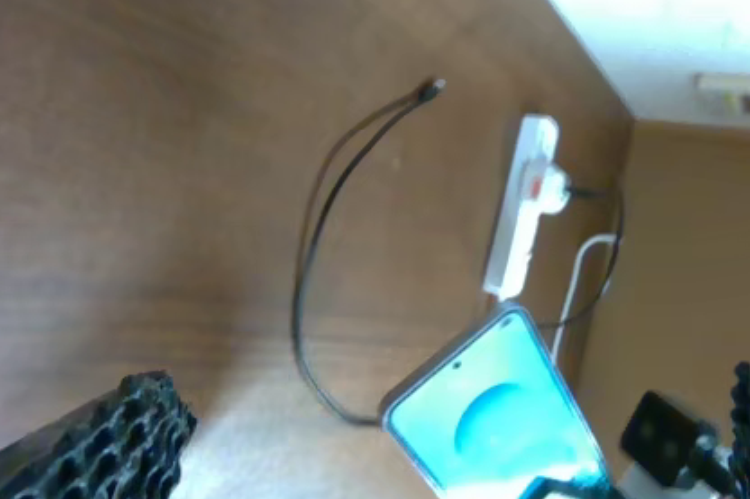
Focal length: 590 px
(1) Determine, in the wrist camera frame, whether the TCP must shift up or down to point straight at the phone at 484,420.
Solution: Go down to aim at the phone at 484,420.
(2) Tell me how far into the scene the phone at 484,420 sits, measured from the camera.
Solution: Approximately 24.4 cm.
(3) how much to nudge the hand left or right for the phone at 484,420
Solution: Looks like 0.9 cm to the right.
